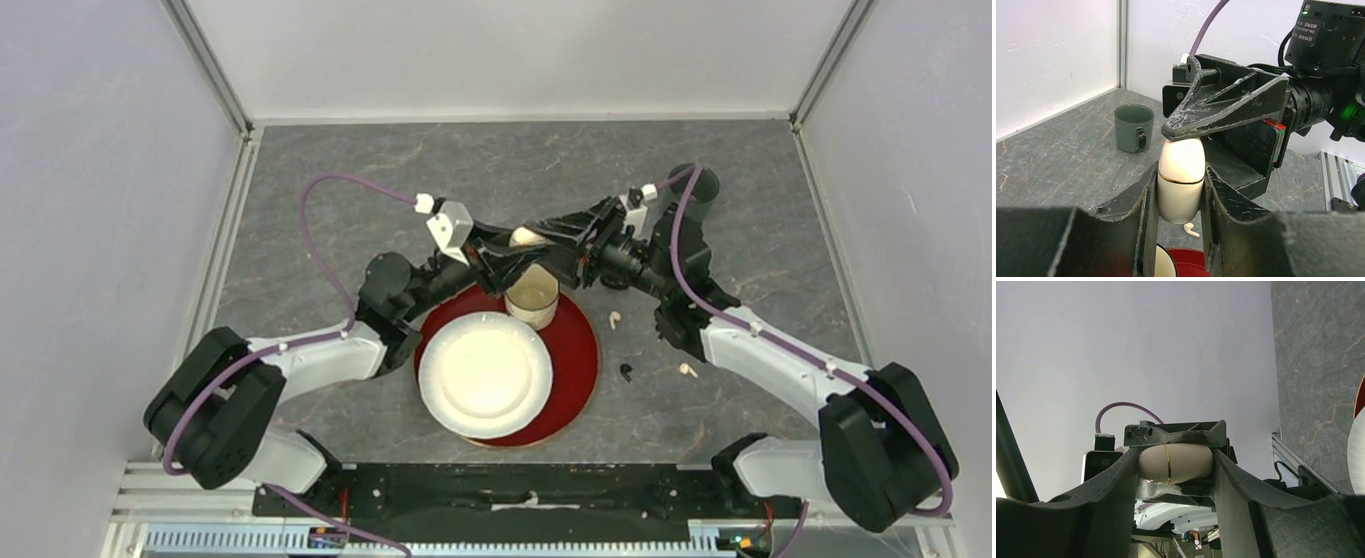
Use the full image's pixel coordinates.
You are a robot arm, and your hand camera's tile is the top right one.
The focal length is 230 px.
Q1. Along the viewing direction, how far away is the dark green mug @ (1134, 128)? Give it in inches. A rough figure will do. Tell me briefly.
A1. Looking through the camera, the dark green mug @ (1134, 128) is about 19 inches away.

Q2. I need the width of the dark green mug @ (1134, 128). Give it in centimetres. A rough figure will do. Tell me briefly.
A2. Side to side, the width of the dark green mug @ (1134, 128) is about 8 centimetres.

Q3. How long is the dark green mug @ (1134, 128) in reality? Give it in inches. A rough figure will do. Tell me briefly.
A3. Taking its longest dimension, the dark green mug @ (1134, 128) measures about 5 inches.

